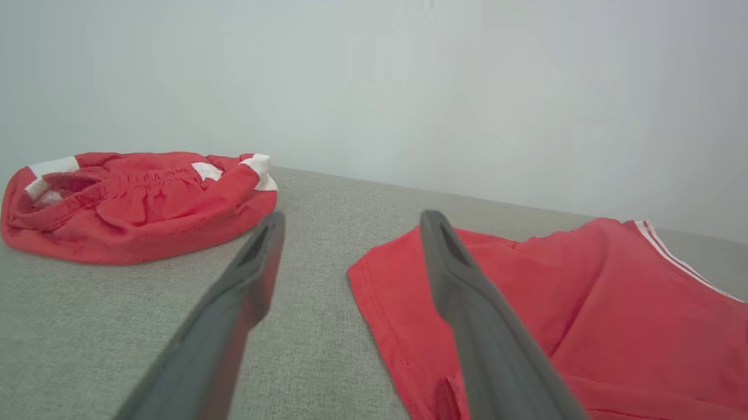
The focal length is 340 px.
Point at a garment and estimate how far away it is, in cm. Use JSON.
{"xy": [100, 207], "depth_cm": 26.5}
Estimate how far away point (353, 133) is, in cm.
60.4
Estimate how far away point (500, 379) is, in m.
0.062
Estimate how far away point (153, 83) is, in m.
0.564
